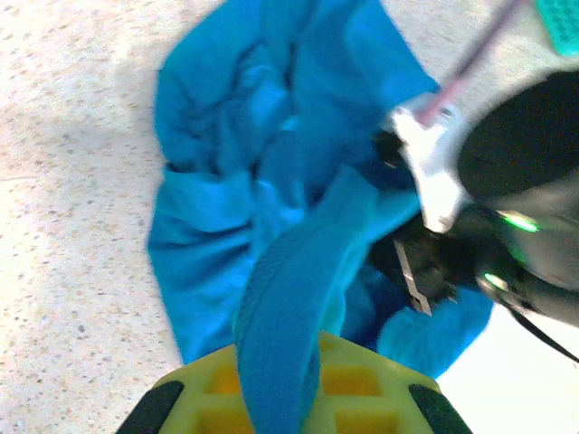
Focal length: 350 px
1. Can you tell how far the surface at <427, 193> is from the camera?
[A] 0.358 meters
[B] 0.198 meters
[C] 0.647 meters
B
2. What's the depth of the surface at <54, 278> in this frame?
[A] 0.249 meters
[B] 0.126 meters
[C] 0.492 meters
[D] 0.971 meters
A
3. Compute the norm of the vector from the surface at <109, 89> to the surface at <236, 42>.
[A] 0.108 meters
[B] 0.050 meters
A
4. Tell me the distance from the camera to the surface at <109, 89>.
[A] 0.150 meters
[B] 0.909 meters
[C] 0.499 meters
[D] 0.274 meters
D
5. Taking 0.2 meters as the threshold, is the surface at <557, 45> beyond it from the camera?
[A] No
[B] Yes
B
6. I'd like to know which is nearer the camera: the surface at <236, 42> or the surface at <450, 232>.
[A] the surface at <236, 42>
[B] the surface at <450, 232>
B
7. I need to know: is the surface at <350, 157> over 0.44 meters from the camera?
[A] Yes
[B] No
B
